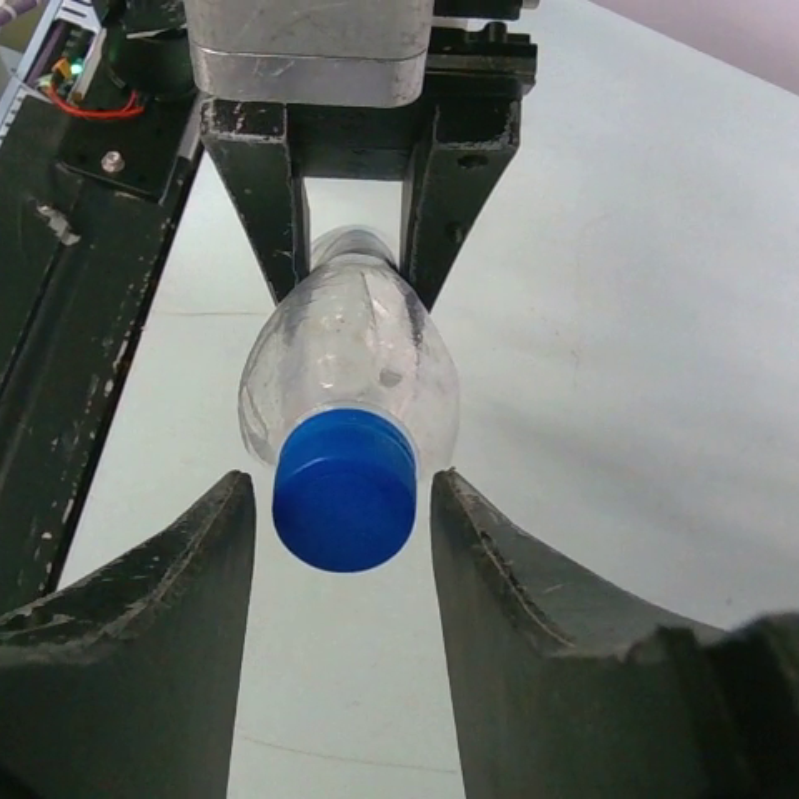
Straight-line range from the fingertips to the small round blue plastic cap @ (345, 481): 0.4 in.
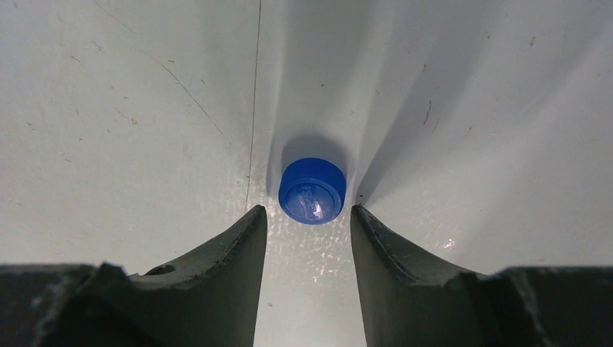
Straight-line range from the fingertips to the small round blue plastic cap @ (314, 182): 1.0 in.
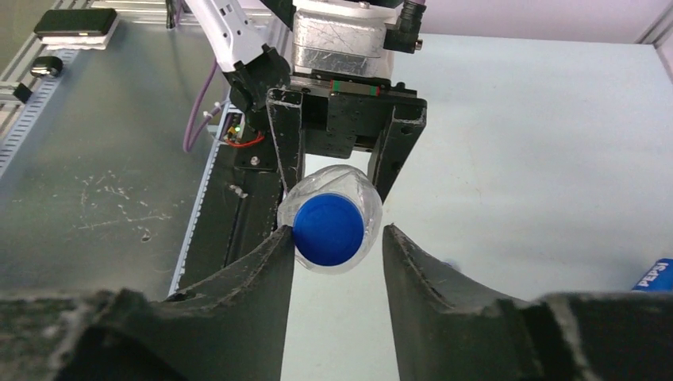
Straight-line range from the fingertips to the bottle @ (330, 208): 0.6 in.
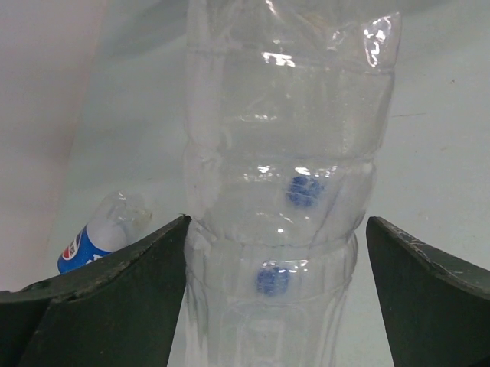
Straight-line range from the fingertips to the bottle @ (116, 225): 14.1 in.
